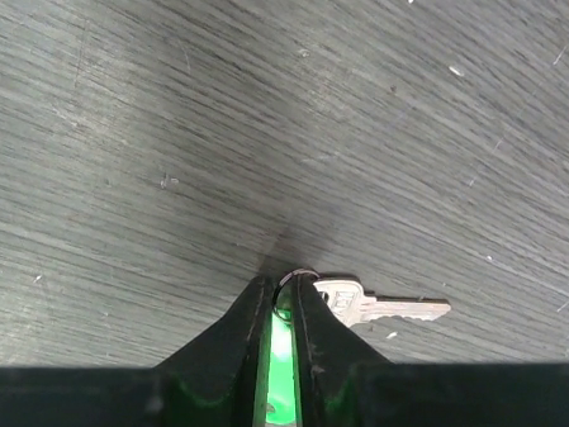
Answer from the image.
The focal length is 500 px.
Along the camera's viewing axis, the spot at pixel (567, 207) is 151 millimetres out.
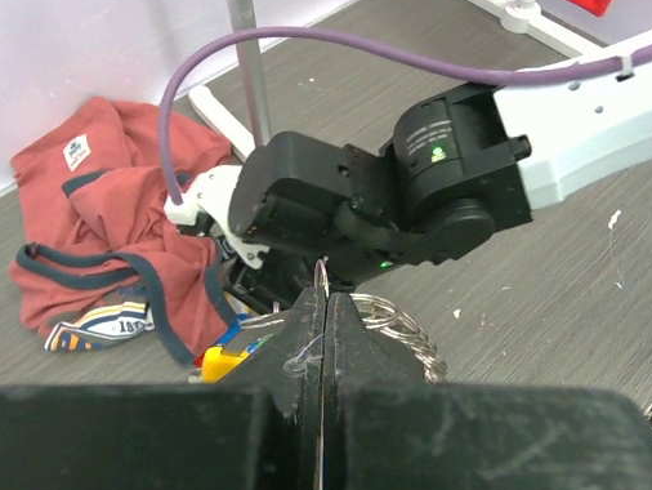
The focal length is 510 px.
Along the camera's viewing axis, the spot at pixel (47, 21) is 598 millimetres out.
